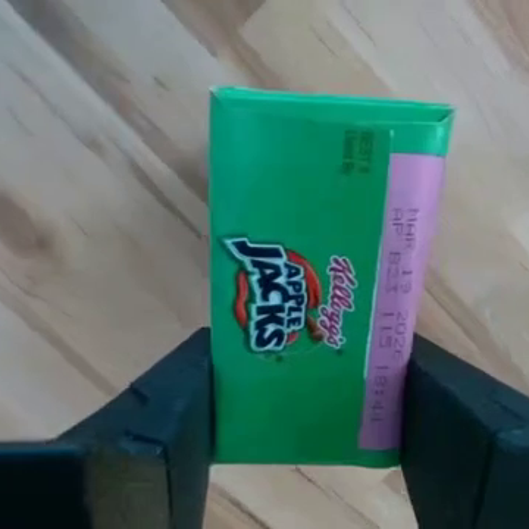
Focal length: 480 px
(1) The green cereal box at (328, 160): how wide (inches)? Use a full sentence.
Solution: The width across the green cereal box at (328, 160) works out to 1.5 in.
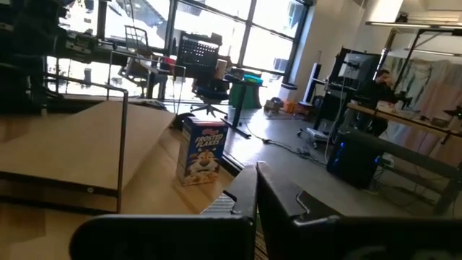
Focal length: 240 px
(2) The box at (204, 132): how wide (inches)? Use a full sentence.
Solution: The width across the box at (204, 132) works out to 3.1 in.
